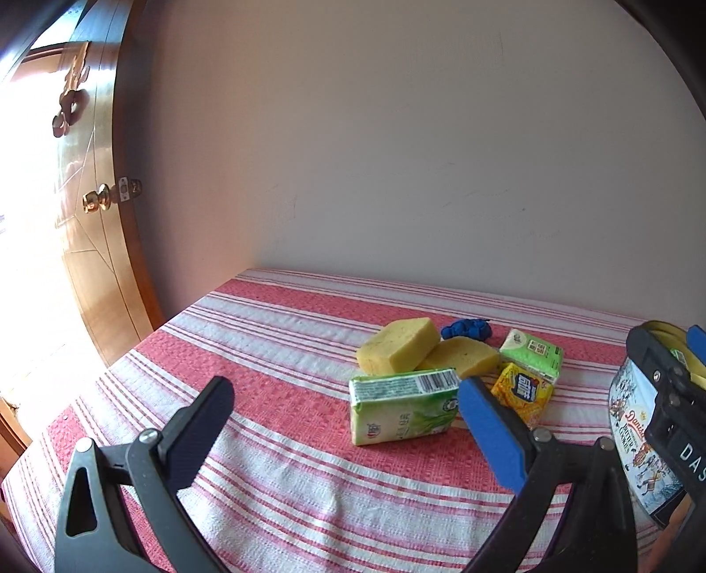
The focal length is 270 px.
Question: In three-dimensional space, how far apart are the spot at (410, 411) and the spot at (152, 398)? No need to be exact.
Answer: 23 centimetres

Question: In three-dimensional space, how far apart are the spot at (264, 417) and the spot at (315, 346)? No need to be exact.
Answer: 10 centimetres

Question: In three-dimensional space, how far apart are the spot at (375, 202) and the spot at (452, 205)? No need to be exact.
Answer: 11 centimetres

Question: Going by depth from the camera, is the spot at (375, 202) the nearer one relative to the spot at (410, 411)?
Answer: no

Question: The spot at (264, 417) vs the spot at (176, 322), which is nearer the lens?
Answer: the spot at (264, 417)

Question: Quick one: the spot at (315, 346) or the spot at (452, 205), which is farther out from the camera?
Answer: the spot at (452, 205)

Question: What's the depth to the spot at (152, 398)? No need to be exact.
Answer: 19 centimetres

